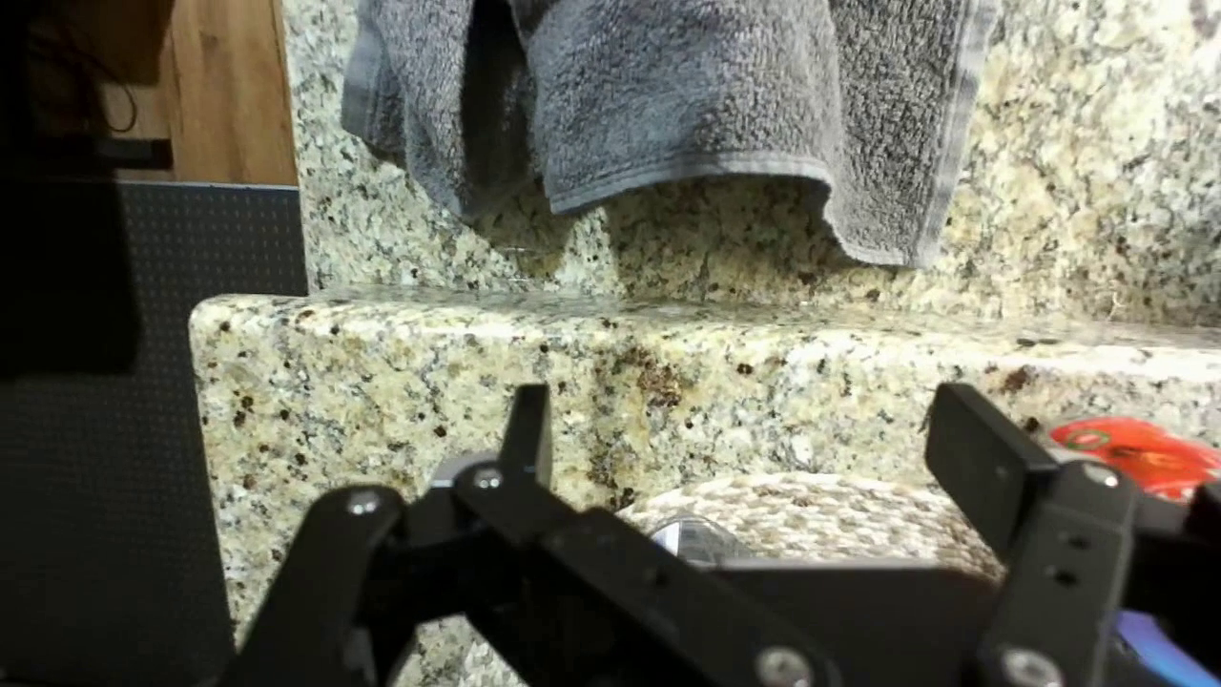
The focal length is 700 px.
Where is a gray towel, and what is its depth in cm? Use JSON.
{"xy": [680, 89], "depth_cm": 26.2}
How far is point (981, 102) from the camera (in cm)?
38.9
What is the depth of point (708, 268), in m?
0.430
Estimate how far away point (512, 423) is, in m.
0.137
